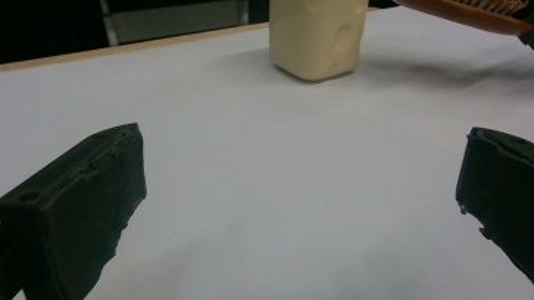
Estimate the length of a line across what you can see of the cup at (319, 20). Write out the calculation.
Physical span ≈ 9.9 cm
Endpoints: (269, 20), (364, 20)
Span in the image = 364 − 269 = 95 px
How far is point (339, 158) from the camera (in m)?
0.233
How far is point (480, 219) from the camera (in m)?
0.086
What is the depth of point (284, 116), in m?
0.282
